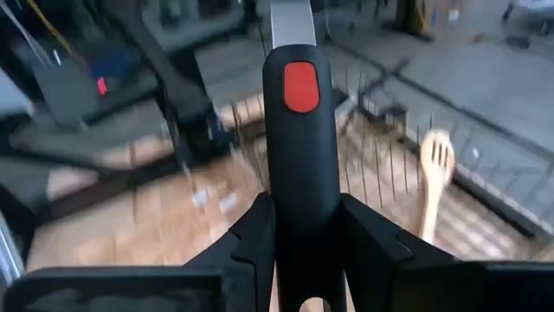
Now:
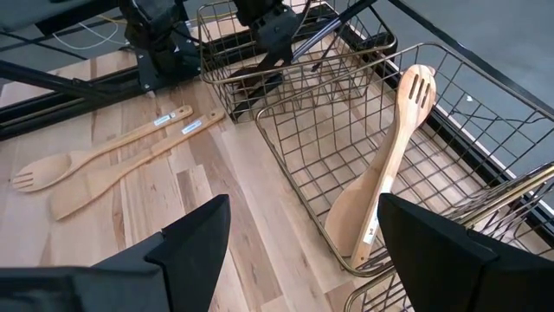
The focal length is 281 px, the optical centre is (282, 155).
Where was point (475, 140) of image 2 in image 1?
[503, 194]
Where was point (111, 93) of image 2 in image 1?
[151, 174]
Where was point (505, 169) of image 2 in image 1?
[538, 220]
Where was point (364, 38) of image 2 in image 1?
[376, 110]
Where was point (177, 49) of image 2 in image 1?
[210, 132]
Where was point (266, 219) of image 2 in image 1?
hidden
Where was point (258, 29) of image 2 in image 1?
moved
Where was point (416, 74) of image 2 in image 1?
[434, 140]
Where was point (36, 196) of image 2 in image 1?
hidden
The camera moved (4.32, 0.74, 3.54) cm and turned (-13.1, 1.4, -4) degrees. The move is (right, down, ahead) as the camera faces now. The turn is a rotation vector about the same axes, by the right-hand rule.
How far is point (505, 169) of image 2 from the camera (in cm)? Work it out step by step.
In image 1: (538, 220)
Lens distortion: small
With the camera's turn undone = (538, 220) rotated by (13.1, -1.4, 4) degrees = (515, 170)
Shift in x = 515 - 505 = 10 px
Pixels from centre = 515 - 282 = 233 px
Depth = (focal length × move right - pixels from centre × move ahead) / shift = (281 × 4.32 - 233 × 3.54) / 10 = (1213.92 - 824.82) / 10 = 389.1 / 10 = 38.9 cm
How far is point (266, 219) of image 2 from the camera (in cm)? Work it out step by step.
In image 1: hidden, so can't triangulate
Depth by eye ≈ 38.6 cm
